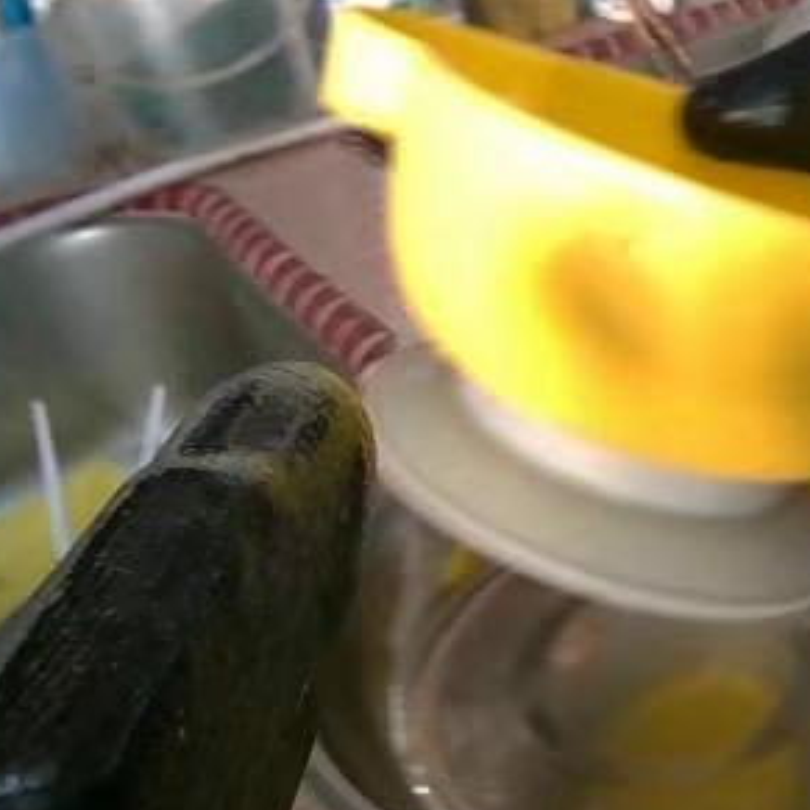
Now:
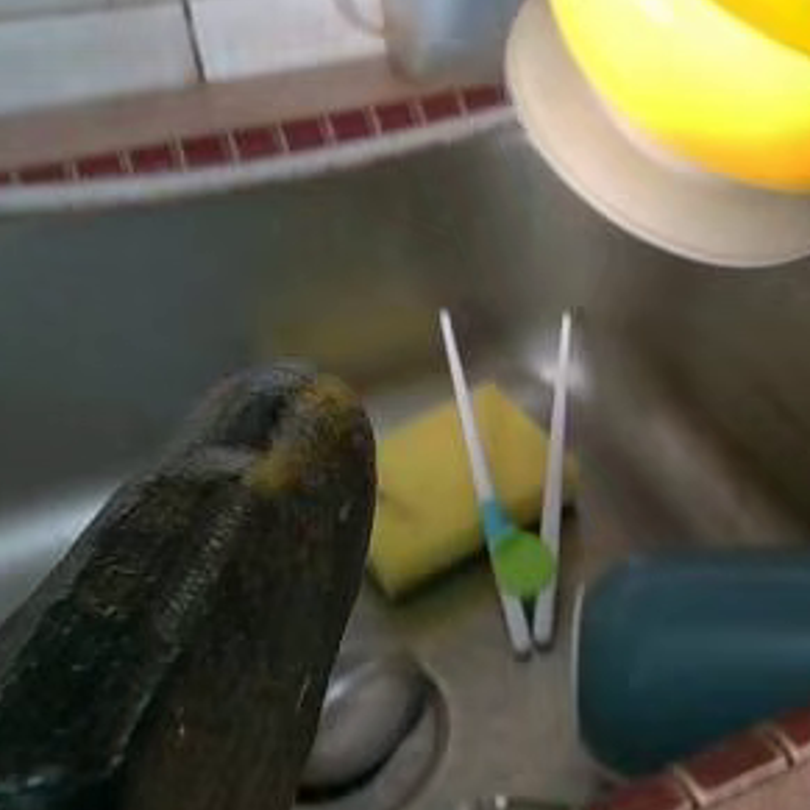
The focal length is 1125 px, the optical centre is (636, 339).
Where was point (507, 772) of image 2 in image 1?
hidden
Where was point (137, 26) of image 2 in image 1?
out of view
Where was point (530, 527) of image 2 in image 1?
hidden
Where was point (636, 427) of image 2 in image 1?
hidden
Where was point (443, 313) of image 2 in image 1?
[40, 401]
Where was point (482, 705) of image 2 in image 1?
hidden
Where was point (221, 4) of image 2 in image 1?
out of view
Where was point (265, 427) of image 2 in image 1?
on the gripper
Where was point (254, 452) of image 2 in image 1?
on the gripper
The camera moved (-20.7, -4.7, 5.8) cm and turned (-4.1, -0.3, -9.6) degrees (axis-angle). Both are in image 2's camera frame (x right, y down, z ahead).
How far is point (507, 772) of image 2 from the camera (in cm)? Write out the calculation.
Match in image 1: hidden, so can't triangulate
Depth by eye: about 38.2 cm
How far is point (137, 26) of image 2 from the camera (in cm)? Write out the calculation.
Match in image 1: out of view, so can't triangulate
Depth by eye: about 47.3 cm
